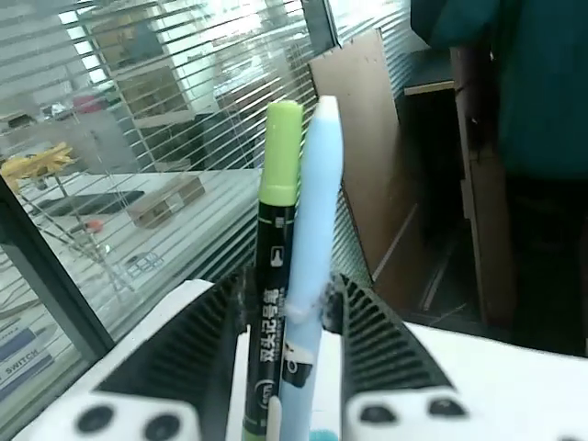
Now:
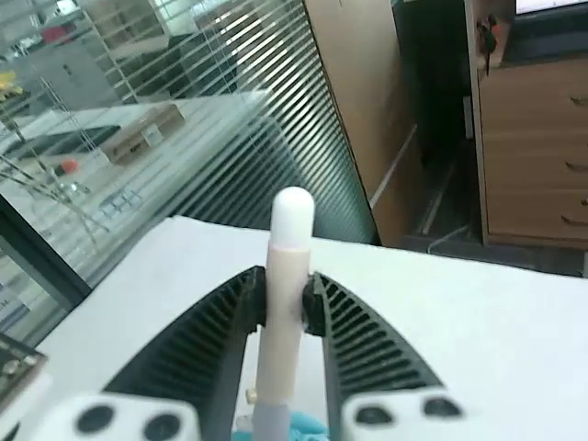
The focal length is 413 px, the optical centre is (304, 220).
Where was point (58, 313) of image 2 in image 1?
[80, 365]
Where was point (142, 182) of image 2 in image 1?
[166, 246]
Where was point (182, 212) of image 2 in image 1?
[200, 276]
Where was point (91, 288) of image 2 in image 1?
[114, 342]
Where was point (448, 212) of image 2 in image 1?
[448, 289]
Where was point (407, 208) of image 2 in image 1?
[408, 283]
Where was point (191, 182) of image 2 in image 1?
[208, 248]
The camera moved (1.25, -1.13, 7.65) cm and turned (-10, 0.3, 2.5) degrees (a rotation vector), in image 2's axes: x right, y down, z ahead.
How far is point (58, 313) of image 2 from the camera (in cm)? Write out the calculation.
In image 1: (80, 365)
Lens distortion: small
With the camera's turn undone = (80, 365) rotated by (10, -0.3, -2.5) degrees = (92, 297)
Disparity in x = 92 - 58 = 34 px
Pixels from centre = 92 - 304 = -212 px
Depth = (focal length * move right - pixels from centre * move ahead) / disparity = (413 * 1.25 - (-212) * 7.65) / 34 = (516.25 - (-1621.8)) / 34 = 2138.05 / 34 = 62.9 cm
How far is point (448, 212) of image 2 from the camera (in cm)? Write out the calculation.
In image 1: (448, 289)
Lens distortion: small
With the camera's turn undone = (448, 289) rotated by (10, -0.3, -2.5) degrees = (445, 210)
Disparity in x = 445 - 448 = -3 px, too small to triangulate
Depth by eye ≈ 174.6 cm
